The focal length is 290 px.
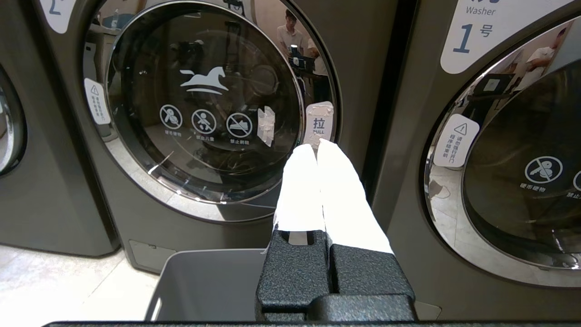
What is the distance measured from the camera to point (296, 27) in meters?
0.49

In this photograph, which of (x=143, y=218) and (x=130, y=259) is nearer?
(x=143, y=218)

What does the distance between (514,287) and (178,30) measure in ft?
2.86

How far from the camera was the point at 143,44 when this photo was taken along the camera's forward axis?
0.56 metres

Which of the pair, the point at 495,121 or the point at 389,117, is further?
the point at 389,117

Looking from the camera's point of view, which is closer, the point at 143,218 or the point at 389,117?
the point at 389,117

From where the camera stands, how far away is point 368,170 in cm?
64.4

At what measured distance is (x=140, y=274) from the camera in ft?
3.09

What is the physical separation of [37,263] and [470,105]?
128.7cm

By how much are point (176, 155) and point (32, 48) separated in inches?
14.52

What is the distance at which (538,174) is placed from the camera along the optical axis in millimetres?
516

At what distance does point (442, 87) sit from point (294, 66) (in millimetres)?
249

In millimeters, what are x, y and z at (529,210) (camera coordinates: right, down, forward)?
(451, 89, 553)

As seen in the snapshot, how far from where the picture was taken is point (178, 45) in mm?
549

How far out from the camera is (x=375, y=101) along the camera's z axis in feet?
1.84

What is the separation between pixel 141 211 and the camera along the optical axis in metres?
0.79

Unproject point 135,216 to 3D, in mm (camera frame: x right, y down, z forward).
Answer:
(-424, 144, 802)
